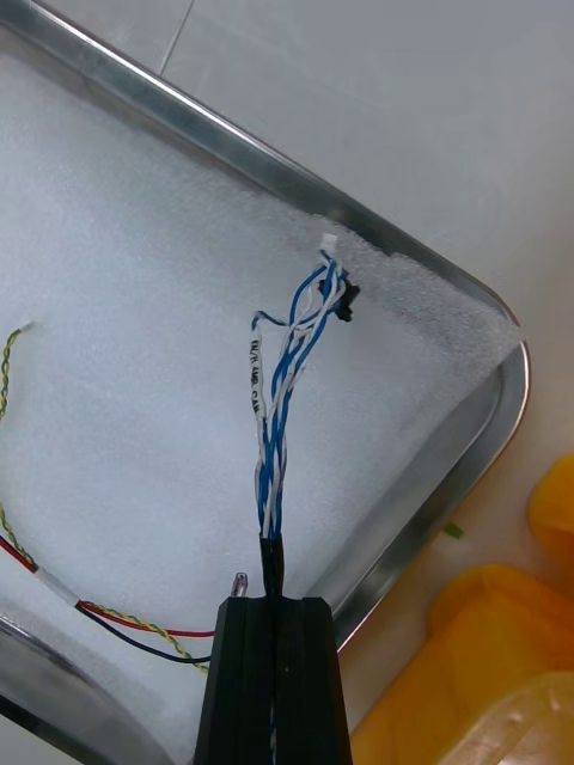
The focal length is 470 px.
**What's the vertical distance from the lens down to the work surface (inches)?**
7.4 inches

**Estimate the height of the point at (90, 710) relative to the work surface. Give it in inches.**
0.8 inches

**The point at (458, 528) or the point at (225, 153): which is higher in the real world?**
the point at (225, 153)

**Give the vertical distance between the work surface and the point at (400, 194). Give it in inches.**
0.0 inches

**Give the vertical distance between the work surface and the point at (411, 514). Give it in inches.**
1.3 inches

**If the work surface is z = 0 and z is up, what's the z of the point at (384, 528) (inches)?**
1.0 inches

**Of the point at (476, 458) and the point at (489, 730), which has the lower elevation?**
the point at (476, 458)

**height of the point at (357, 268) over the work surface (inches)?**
1.3 inches

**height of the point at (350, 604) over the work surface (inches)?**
1.3 inches

